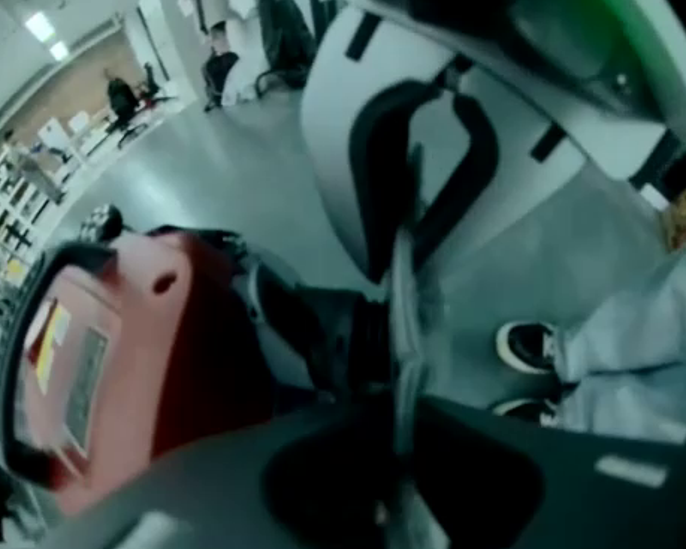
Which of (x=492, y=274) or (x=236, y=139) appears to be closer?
(x=492, y=274)

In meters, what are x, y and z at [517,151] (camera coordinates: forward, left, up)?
(0.064, -0.064, 0.049)

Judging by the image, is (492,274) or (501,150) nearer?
(501,150)

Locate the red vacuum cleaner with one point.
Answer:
(108, 352)

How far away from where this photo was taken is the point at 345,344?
124 millimetres

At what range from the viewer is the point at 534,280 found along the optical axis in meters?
0.457

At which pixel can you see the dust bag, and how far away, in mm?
(401, 307), 87 mm

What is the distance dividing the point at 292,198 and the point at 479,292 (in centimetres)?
66.7

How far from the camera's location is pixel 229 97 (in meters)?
1.436

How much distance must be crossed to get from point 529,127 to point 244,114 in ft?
5.716

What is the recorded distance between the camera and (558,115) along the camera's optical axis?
1.92 inches

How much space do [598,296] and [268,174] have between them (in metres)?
1.238

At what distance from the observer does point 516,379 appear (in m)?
0.355

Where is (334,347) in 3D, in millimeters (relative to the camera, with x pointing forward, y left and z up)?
(125, 6, -41)

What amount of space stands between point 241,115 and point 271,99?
235 millimetres

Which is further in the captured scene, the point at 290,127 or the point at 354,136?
the point at 290,127

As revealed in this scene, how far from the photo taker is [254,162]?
0.964 m

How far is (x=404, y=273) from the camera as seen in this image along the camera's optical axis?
0.107 meters

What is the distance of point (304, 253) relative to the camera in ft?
2.153
